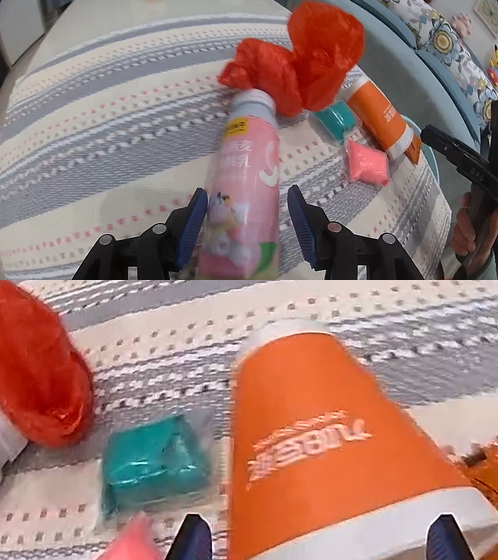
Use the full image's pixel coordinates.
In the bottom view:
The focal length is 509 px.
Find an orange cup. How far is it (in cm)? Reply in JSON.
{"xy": [325, 482], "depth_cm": 16.5}
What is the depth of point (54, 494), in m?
0.241
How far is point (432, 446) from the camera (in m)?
0.185
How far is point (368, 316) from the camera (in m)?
0.291
